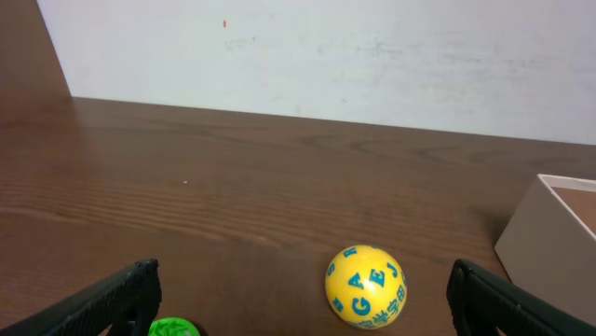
Homework: given the wrist camera view, must the robot's hand move up or down to point directly at the yellow lettered ball @ (365, 279)?
Down.
The yellow lettered ball @ (365, 279): how far in front of the fingers, along the direction the hand points?
Approx. 0.094 m.
Camera view: the yellow lettered ball @ (365, 279) left or right of the gripper?
Right.
